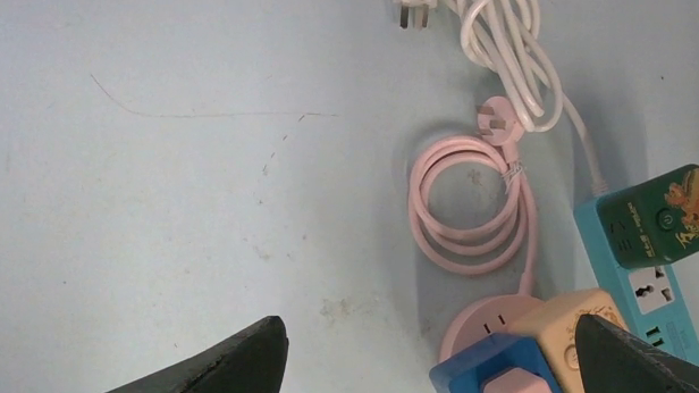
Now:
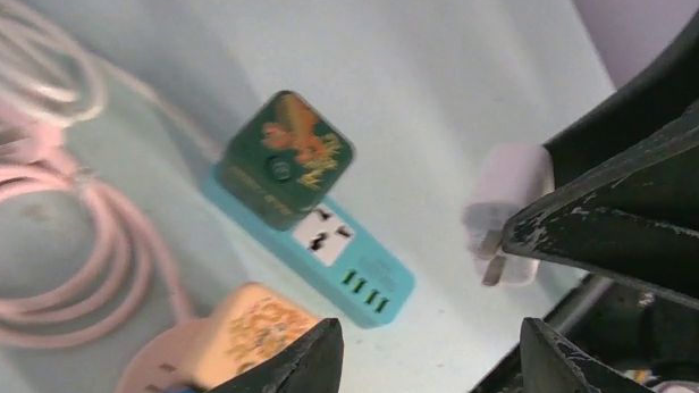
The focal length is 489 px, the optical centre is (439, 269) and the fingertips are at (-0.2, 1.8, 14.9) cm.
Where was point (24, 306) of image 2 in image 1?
[443, 230]
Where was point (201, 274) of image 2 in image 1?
[544, 269]
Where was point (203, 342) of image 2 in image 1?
[551, 315]
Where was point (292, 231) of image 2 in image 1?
[630, 272]
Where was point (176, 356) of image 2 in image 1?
[512, 315]
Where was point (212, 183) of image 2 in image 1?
[592, 209]
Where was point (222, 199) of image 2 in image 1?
[590, 224]
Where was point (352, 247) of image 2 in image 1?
[666, 309]
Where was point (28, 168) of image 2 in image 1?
[491, 148]
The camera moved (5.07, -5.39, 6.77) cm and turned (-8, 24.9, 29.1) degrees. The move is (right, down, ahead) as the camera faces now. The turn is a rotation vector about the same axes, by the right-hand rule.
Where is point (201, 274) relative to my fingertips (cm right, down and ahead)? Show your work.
Same point in image 1: (544, 269)
Lens distortion: small
Corrected for the turn = (544, 269) rotated by (8, -24.9, -29.1) degrees = (306, 204)
Parallax in x = 306 - 201 = 105 px
Pixels from centre = 306 - 439 = -133 px
Depth = (focal length × move right - pixels from centre × move ahead) / parallax = (489 × 5.07 - (-133) × 6.77) / 105 = (2479.23 - (-900.41)) / 105 = 3379.64 / 105 = 32.2 cm
Right of the camera = (x - centre x) × depth / focal length = (201 - 439) × 32.2 / 489 = -15.7 cm
Down from the camera = (y - centre y) × depth / focal length = (274 - 269) × 32.2 / 489 = 0.3 cm
From the fingertips = (right, down, depth) - fingertips = (-15.7, 0.3, 32.2) - (-0.2, 1.8, 14.9) = (-15.5, -1.5, 17.3) cm
Would closing now pinch that exact spot? no
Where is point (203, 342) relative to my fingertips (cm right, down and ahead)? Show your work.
Same point in image 1: (551, 315)
Lens distortion: small
Corrected for the turn = (551, 315) rotated by (8, -24.9, -29.1) degrees = (335, 242)
Parallax in x = 335 - 203 = 132 px
Pixels from centre = 335 - 439 = -104 px
Depth = (focal length × move right - pixels from centre × move ahead) / parallax = (489 × 5.07 - (-104) × 6.77) / 132 = (2479.23 - (-704.08)) / 132 = 3183.31 / 132 = 24.1 cm
Right of the camera = (x - centre x) × depth / focal length = (203 - 439) × 24.1 / 489 = -11.6 cm
Down from the camera = (y - centre y) × depth / focal length = (342 - 269) × 24.1 / 489 = 3.6 cm
From the fingertips = (right, down, depth) - fingertips = (-11.6, 3.6, 24.1) - (-0.2, 1.8, 14.9) = (-11.4, 1.8, 9.2) cm
Would closing now pinch that exact spot? no
